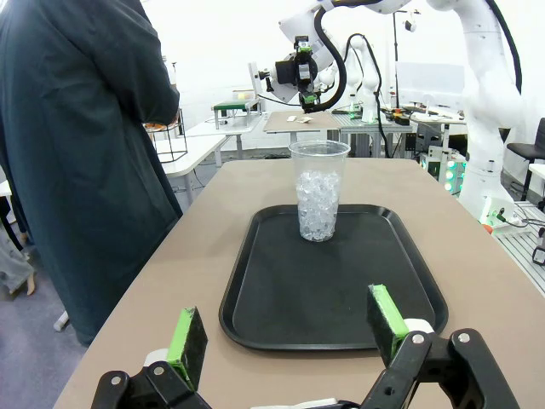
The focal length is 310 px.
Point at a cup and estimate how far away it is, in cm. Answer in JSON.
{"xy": [319, 192], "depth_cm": 44.3}
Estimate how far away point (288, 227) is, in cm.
54.1
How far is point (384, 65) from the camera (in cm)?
307.4
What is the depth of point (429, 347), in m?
0.085
